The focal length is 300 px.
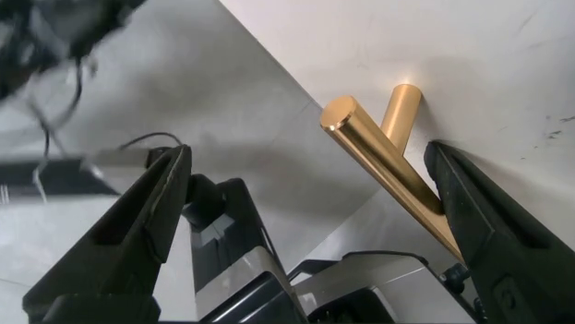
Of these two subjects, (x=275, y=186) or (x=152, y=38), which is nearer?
(x=152, y=38)

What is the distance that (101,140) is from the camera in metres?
0.604

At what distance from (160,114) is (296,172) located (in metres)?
0.366

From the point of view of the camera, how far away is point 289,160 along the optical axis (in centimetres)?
77.7

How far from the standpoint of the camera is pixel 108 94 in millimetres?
569

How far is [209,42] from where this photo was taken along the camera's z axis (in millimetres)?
562

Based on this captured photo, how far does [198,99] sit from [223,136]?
0.340 ft

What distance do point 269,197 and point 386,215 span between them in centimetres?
32.5

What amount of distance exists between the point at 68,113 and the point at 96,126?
0.164 ft

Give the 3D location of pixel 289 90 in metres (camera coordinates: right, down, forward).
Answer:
(0.004, -0.157, 0.656)

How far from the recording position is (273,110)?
681mm

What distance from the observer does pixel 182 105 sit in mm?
622

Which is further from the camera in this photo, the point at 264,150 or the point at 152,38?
the point at 264,150

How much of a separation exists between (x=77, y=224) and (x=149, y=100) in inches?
13.00

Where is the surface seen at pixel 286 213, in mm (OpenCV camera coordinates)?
(-3, 149, 867)

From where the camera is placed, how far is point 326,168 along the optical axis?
0.820 metres

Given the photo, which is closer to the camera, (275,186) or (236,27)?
(236,27)

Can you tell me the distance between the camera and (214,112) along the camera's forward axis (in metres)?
0.652

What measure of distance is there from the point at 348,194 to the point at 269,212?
0.235 m

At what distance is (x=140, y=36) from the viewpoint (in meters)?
0.532

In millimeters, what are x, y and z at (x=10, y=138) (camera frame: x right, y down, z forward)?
(-513, -44, 548)
